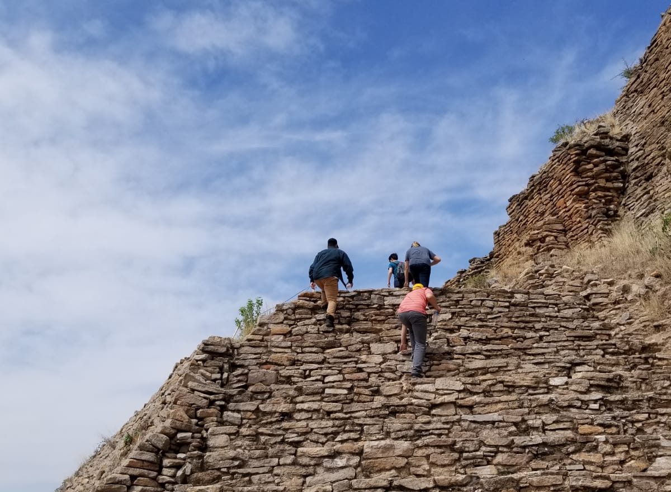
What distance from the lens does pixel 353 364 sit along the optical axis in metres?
8.65

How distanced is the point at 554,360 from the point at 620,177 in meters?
7.55

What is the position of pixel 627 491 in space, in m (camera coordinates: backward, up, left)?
(-6.45, -2.47, -2.93)

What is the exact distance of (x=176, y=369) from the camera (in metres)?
9.64

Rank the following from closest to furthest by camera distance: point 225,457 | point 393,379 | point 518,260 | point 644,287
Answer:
point 225,457 < point 393,379 < point 644,287 < point 518,260

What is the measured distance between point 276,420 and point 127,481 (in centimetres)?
178

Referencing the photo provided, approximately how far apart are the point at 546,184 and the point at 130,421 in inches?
431

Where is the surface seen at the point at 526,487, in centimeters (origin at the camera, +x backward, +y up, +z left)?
(-655, -247, -195)

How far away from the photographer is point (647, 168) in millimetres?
14023

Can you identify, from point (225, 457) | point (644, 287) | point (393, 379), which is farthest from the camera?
point (644, 287)

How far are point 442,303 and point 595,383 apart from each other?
2.61 meters

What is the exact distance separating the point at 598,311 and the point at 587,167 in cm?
548

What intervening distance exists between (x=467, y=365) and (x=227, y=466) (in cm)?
347

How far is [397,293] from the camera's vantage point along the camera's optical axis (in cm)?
1017

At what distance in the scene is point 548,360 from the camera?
873 cm

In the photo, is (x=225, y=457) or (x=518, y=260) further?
(x=518, y=260)

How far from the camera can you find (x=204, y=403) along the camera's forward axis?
7.80 metres

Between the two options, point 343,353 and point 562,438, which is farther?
point 343,353

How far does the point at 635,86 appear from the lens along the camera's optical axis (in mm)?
15633

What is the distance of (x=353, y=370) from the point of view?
8539mm

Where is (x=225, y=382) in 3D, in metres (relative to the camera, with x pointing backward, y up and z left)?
(-8.30, -1.76, 1.42)

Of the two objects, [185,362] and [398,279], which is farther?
[398,279]

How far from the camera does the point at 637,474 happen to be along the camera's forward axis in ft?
21.6
